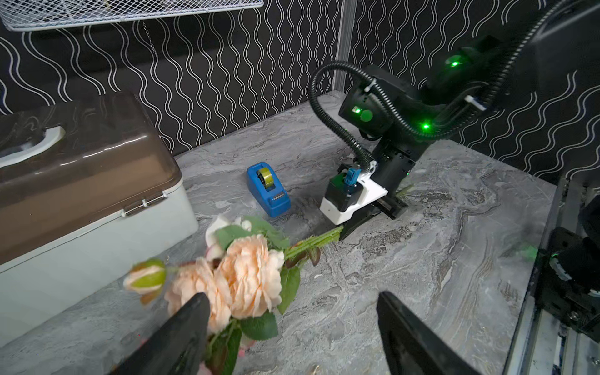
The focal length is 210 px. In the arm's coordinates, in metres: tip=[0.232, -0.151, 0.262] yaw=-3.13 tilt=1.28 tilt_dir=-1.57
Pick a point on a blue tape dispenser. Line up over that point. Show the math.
Blue tape dispenser: pixel (267, 190)
Where the gripper would land: (294, 371)
Offset right in the image ~ -0.055 m
Offset up in the image ~ 0.261 m
Image right, in the arm's axes = (cos(yaw), sin(yaw)) = (cos(-3.13), sin(-3.13)) = (-1.000, -0.012)
Image up, in the arm's axes = (-sin(yaw), cos(yaw)) = (0.012, -1.000)
Move = offset right * image right + offset up * image up = -0.055 * (-1.000, -0.012) + 0.261 * (0.012, -1.000) = (0.058, -0.260) m
Goal = tip + move = (0.232, -0.151) + (0.058, -0.260) = (0.290, -0.411) m
Length of the move = sqrt(0.058**2 + (-0.260)**2) = 0.266 m
Lined up before the move (within 0.02 m)? 0.266 >= 0.02, so no
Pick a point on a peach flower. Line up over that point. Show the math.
Peach flower: pixel (251, 266)
Where the gripper would land: (294, 371)
Offset right in the image ~ -0.041 m
Offset up in the image ~ 0.053 m
Image right, in the arm's axes = (cos(yaw), sin(yaw)) = (cos(-3.13), sin(-3.13)) = (-1.000, -0.012)
Image up, in the arm's axes = (-sin(yaw), cos(yaw)) = (0.012, -1.000)
Move = offset right * image right + offset up * image up = -0.041 * (-1.000, -0.012) + 0.053 * (0.012, -1.000) = (0.042, -0.053) m
Goal = tip + move = (0.232, -0.151) + (0.042, -0.053) = (0.274, -0.204) m
Length of the move = sqrt(0.042**2 + (-0.053)**2) = 0.068 m
Lined up before the move (within 0.02 m)? 0.068 >= 0.02, so no
